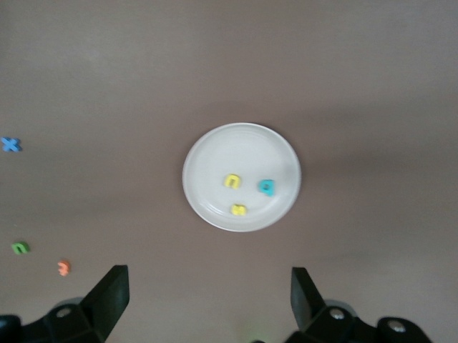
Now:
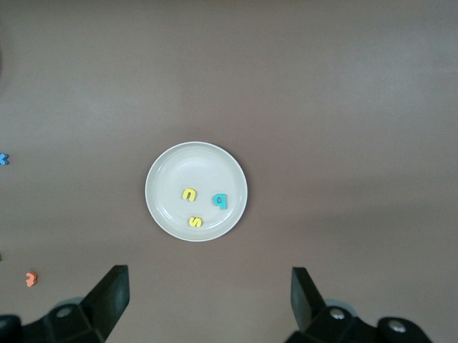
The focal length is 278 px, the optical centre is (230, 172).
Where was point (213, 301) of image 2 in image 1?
[255, 286]
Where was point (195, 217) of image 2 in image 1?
[238, 205]
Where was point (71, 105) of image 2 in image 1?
[87, 78]
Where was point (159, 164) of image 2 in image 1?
[198, 149]
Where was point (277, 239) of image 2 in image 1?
[326, 226]
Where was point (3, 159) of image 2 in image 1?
[15, 145]
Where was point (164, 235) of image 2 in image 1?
[203, 223]
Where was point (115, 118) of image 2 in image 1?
[142, 94]
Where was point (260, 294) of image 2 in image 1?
hidden
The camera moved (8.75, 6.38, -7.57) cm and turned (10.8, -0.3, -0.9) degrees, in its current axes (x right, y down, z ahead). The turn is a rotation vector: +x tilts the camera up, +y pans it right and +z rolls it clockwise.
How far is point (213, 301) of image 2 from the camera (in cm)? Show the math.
Match in image 1: (255, 286)
Lens distortion: small
Corrected for the turn = (255, 286) rotated by (-10.8, 0.3, 0.9) degrees = (257, 354)
Shift in y = 354 - 301 = 53 px
Pixels from centre = 354 - 172 = 182 px
Depth = (focal length · move down - pixels from centre · move ahead) / shift = (278 · 6.38 - 182 · (-7.57)) / 53 = (1773.64 - (-1377.74)) / 53 = 3151.38 / 53 = 59.5 cm
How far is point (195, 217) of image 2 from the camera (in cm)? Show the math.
Match in image 1: (238, 205)
Lens distortion: small
Corrected for the turn = (238, 205) rotated by (-10.8, 0.3, 0.9) degrees = (239, 260)
Shift in x = 239 - 195 = 44 px
Pixels from centre = 239 - 230 = 9 px
Depth = (focal length · move right - pixels from centre · move ahead) / shift = (278 · 8.75 - 9 · (-7.57)) / 44 = (2432.5 - (-68.13)) / 44 = 2500.63 / 44 = 56.8 cm
